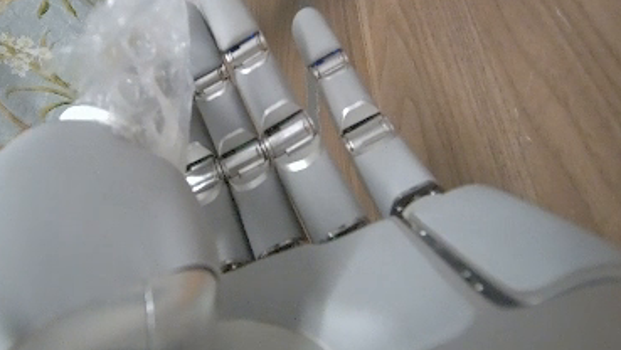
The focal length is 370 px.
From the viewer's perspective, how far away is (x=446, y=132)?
25.2 cm

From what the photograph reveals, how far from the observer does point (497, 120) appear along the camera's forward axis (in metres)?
0.229

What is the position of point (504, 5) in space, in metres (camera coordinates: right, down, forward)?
(0.111, -0.093, 0.244)

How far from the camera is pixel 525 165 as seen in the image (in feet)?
0.695

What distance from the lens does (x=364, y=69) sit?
1.092ft

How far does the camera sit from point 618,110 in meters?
0.188

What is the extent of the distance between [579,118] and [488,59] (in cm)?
6.2

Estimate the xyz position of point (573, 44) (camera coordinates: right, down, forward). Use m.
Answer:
(0.125, -0.059, 0.209)

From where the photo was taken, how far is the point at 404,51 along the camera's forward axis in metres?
0.300

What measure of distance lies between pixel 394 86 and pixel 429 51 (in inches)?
1.29

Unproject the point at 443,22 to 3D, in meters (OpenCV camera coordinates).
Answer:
(0.088, -0.097, 0.276)

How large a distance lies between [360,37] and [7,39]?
0.495m

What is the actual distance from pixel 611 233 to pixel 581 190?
0.019 metres

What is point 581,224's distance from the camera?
188mm

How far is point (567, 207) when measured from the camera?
193 millimetres

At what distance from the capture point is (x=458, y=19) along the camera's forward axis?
268 mm

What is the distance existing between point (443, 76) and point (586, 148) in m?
0.093
